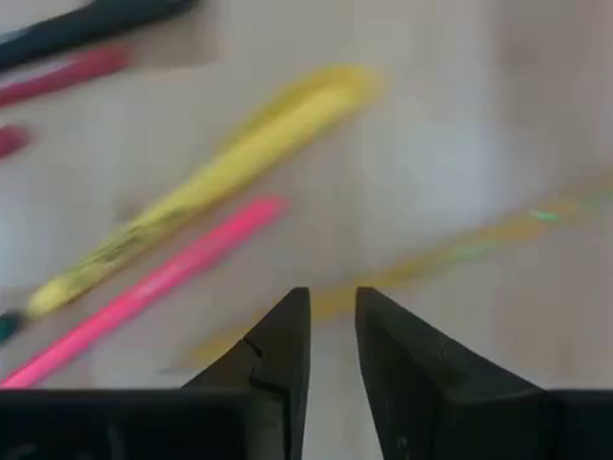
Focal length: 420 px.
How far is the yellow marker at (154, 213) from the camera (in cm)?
14.3
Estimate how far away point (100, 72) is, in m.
0.14
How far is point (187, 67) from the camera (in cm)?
14.1
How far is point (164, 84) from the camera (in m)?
0.14
